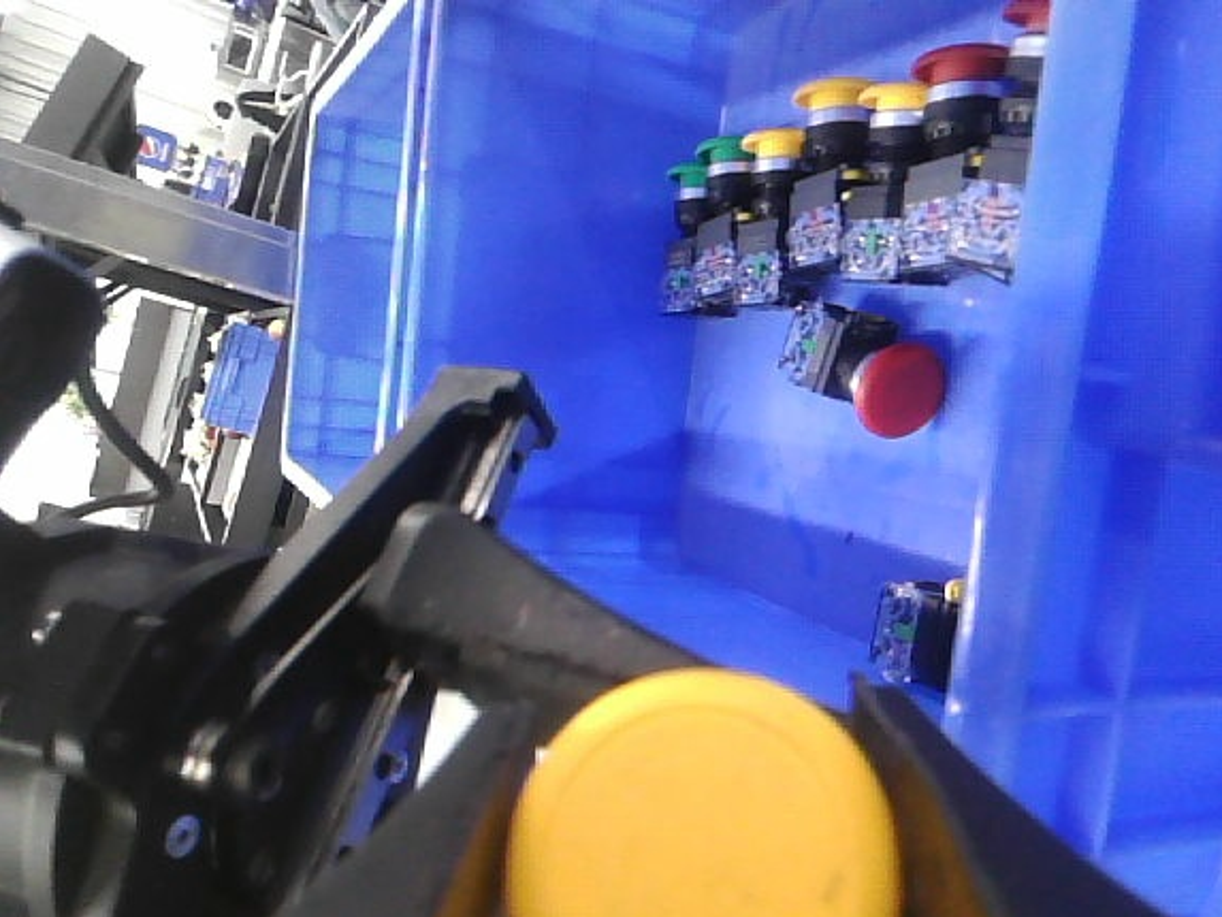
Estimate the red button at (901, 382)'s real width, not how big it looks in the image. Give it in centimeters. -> Approximately 3.7 cm.
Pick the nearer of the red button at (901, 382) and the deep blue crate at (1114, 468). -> The deep blue crate.
